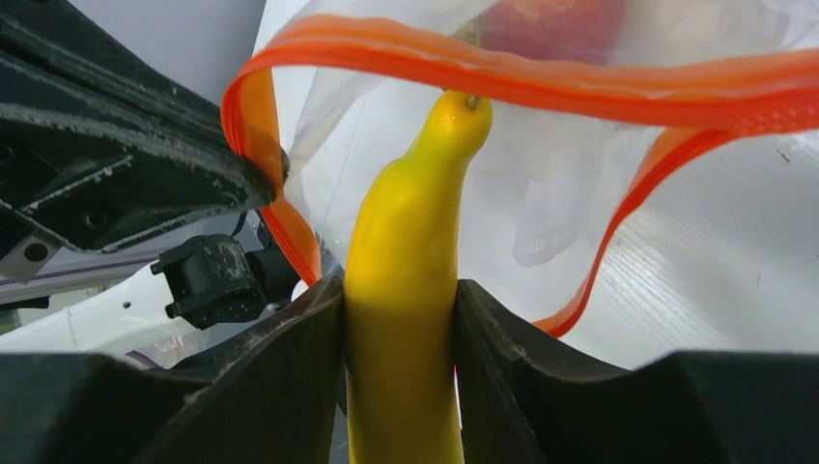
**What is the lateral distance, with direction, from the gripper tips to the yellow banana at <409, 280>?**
4 millimetres right.

